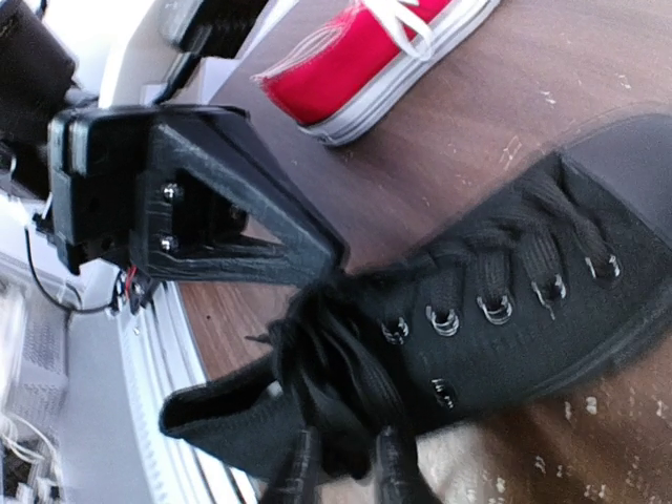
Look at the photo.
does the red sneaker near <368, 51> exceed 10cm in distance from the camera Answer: yes
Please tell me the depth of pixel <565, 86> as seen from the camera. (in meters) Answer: 0.160m
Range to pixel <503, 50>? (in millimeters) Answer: 196mm
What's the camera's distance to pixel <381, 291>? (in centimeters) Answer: 11.8cm
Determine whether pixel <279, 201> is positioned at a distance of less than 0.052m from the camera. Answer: no
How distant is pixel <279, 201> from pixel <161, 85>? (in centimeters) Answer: 7.7cm
